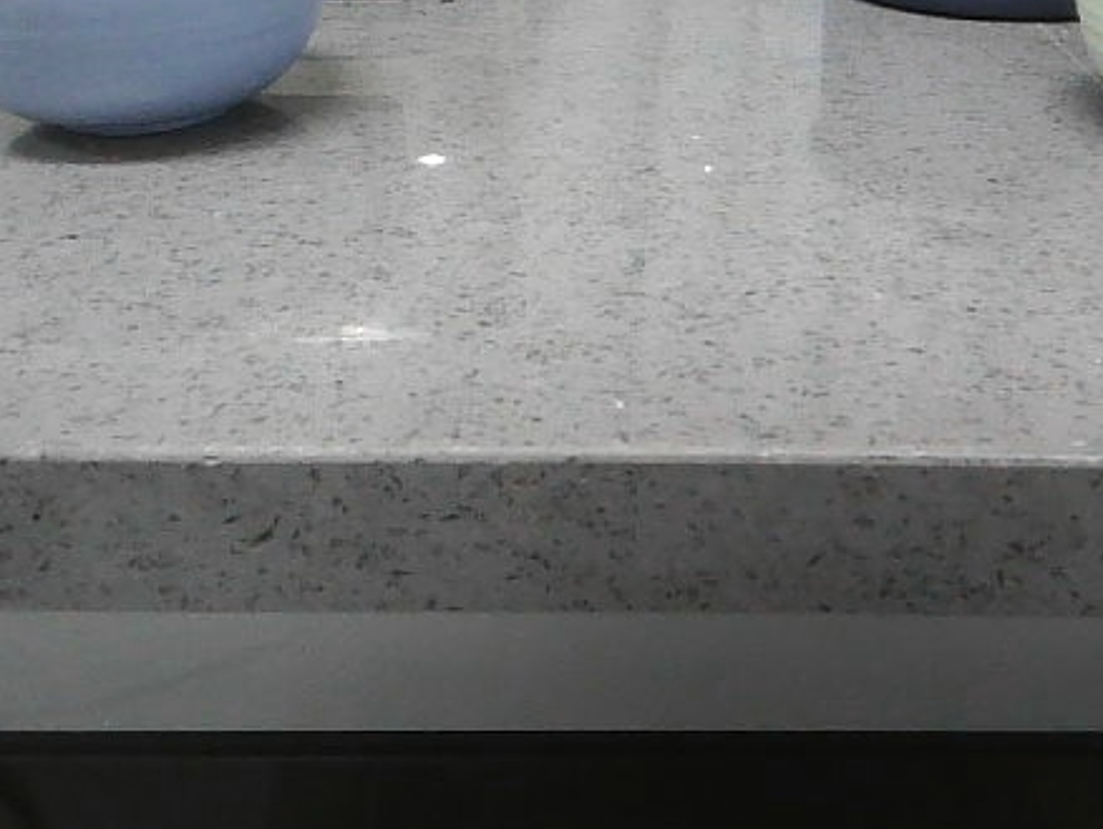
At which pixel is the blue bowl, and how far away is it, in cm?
(76, 18), 35.6 cm
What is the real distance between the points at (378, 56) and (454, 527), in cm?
38.0
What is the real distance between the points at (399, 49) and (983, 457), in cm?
41.7
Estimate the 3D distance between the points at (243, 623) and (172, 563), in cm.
3.7
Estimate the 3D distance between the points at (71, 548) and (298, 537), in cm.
4.6
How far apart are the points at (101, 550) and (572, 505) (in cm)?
9.7
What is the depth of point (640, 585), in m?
0.26
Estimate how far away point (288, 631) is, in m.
0.28
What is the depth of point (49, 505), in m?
0.25
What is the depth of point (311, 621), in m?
0.28
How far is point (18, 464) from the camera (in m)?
0.24
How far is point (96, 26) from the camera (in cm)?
35.8
